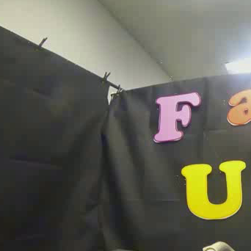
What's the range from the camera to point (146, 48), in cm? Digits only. 300.1
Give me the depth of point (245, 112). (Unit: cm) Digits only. 113.3
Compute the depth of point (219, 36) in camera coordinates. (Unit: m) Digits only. 2.596
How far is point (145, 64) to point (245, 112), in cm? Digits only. 198.0
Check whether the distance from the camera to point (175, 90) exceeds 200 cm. no
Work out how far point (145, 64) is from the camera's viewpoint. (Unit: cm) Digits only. 291.7
